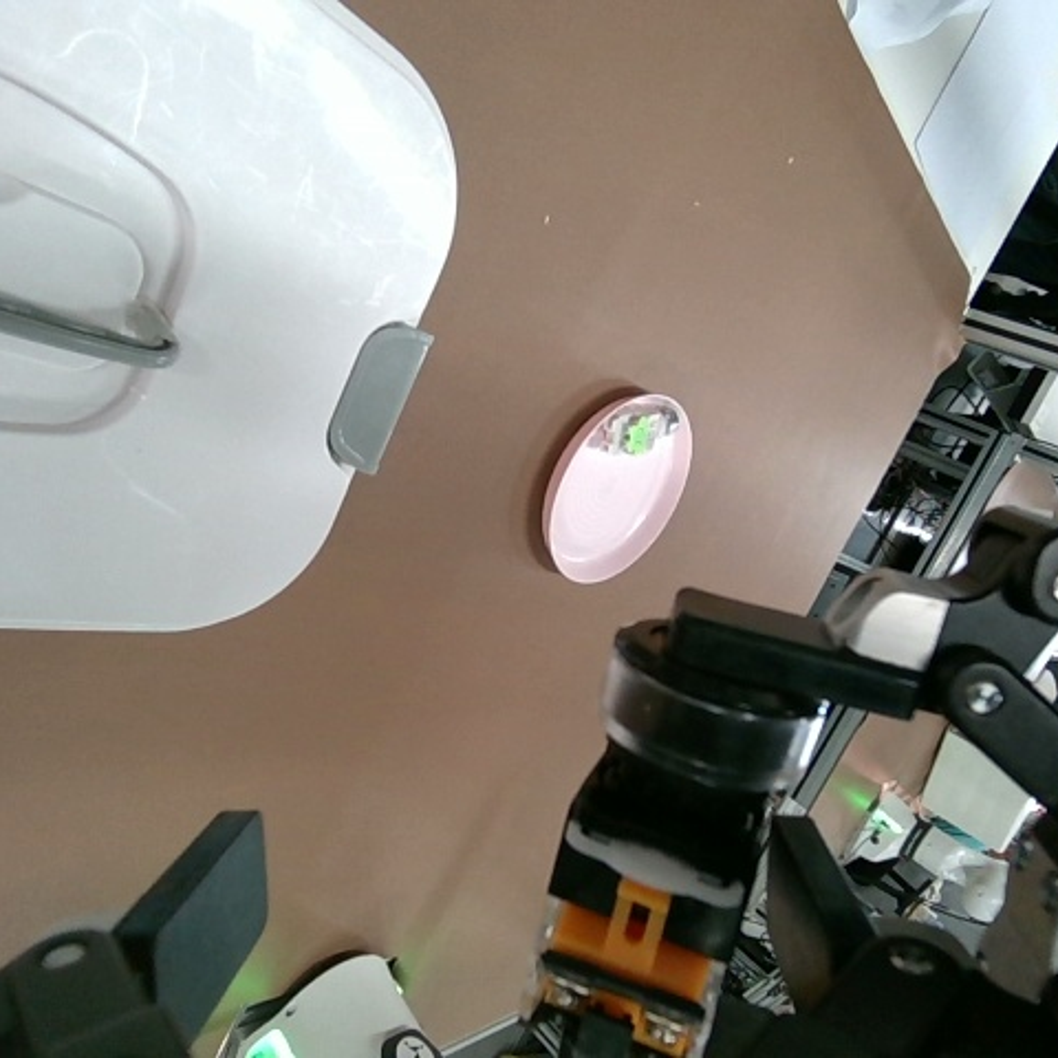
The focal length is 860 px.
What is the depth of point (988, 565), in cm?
17.6
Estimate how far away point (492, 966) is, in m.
1.05
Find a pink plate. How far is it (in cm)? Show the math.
Position in the image: (618, 479)
Edge pixels: (565, 576), (666, 398)
Size in pixels = sqrt((666 - 565)^2 + (576 - 398)^2) = 205 px
Real size: about 18.1 cm
Depth = focal length * real size / size in pixels = 860 * 18.1 / 205 = 75.9 cm
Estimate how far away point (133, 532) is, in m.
0.31
